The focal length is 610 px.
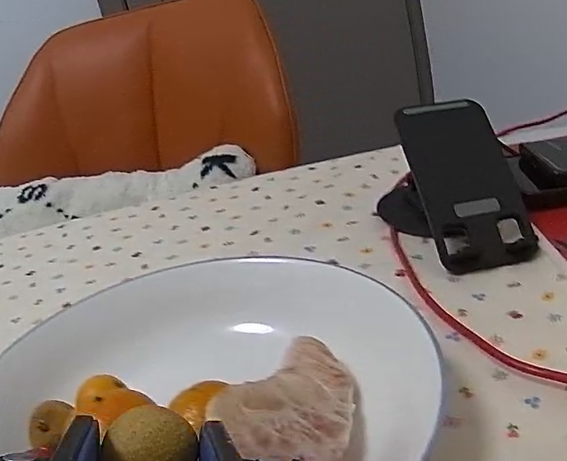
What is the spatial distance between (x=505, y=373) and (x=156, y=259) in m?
0.258

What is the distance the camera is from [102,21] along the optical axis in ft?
2.848

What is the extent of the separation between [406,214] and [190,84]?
1.536 feet

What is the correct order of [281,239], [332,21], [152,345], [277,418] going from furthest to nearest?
[332,21] > [281,239] > [152,345] > [277,418]

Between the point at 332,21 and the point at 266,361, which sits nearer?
the point at 266,361

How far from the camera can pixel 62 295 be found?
0.401 meters

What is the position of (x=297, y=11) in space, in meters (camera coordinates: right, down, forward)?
(0.059, -0.610, 1.650)

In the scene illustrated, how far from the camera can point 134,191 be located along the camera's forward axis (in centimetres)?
75.8

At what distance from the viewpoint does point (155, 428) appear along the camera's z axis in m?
0.124

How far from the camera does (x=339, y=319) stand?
278 millimetres

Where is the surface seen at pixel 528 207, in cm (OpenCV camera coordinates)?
(16.9, -1.8, 39.8)

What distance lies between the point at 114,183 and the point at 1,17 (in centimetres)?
106.9

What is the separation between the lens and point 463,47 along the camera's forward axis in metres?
1.499

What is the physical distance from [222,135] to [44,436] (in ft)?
1.932

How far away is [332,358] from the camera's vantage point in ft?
0.843

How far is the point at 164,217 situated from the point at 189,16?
1.356 ft

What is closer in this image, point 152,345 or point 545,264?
point 152,345

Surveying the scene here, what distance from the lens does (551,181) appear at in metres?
0.399

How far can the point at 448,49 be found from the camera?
159.2 centimetres

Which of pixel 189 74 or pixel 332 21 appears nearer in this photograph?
pixel 189 74

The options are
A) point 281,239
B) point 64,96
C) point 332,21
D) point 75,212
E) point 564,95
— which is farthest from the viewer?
point 332,21

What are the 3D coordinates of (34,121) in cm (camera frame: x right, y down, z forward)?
(-35.7, -16.5, 83.7)

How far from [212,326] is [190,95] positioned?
0.553 m
